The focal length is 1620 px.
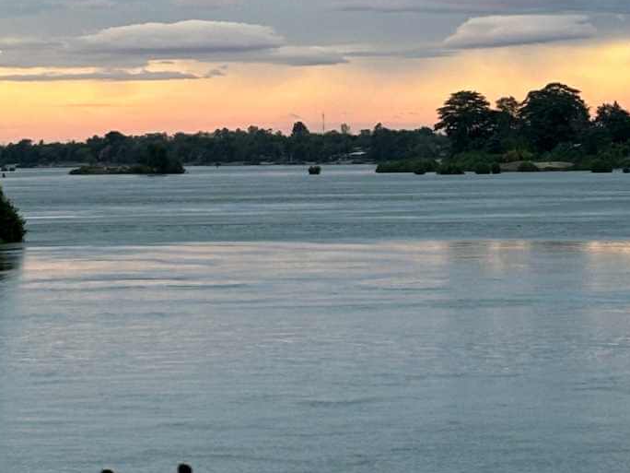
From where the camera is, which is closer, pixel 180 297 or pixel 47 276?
pixel 180 297

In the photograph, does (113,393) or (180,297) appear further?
(180,297)

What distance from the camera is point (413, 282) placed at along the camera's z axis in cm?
5787

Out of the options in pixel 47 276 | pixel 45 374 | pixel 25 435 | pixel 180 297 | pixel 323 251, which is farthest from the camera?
pixel 323 251

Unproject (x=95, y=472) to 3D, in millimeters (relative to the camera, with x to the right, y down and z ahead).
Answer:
(-3485, 3740, 25659)

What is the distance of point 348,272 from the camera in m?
63.1

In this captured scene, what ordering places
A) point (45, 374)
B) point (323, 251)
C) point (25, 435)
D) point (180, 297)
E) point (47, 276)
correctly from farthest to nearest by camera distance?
point (323, 251), point (47, 276), point (180, 297), point (45, 374), point (25, 435)

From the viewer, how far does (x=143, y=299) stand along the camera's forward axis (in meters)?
52.6

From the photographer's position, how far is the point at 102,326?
146 ft

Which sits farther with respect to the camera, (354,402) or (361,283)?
(361,283)

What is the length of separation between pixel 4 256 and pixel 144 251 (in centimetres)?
739

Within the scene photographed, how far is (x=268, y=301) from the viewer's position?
2009 inches

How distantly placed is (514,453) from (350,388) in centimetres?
694

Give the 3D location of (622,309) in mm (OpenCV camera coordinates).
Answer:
(8979, 2126, 47351)

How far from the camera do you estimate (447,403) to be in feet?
103

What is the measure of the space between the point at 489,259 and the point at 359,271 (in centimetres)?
883

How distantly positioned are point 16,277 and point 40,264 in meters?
7.35

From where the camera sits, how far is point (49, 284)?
58.8m

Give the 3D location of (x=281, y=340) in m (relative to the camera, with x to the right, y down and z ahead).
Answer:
(-0.85, 2.64, 40.97)

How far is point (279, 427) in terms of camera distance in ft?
96.0

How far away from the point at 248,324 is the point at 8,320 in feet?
23.9

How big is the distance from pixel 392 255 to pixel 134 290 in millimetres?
20192

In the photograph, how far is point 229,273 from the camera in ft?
208
